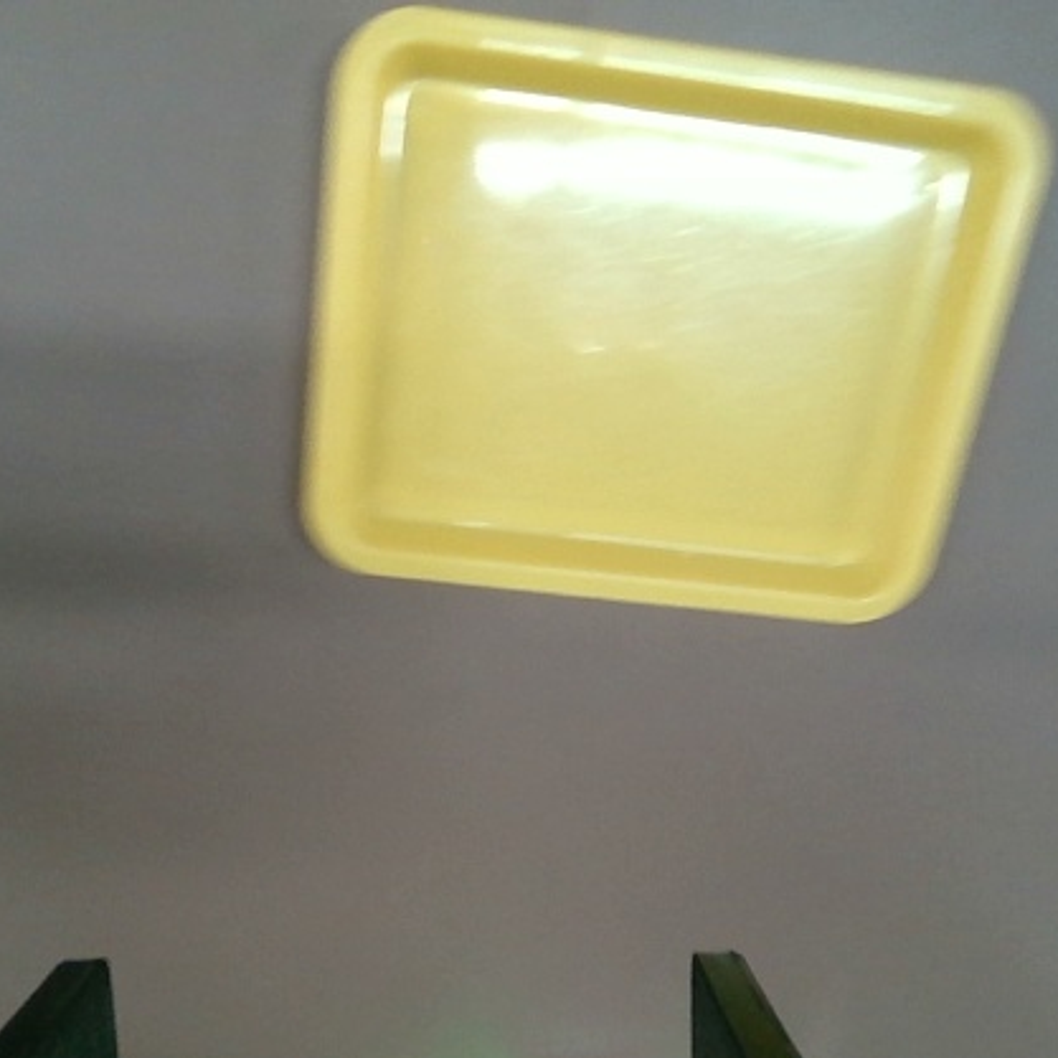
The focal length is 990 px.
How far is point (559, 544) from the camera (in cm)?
53.6
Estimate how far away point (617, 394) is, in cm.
51.4
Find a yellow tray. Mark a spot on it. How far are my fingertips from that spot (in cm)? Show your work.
Where the fingertips would meet: pixel (403, 970), depth ≈ 16.4 cm
Yellow tray: pixel (660, 303), depth ≈ 49.8 cm
Forward = object depth - fingertip depth = 49.8 - 16.4 = 33.4 cm
Right of the fingertips ≈ 10.9 cm
Down from the fingertips ≈ -21.7 cm
Distance = sqrt(forward^2 + right^2 + down^2) = sqrt(33.4^2 + 10.9^2 + (-21.7)^2) = 41.3 cm
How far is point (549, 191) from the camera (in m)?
0.478
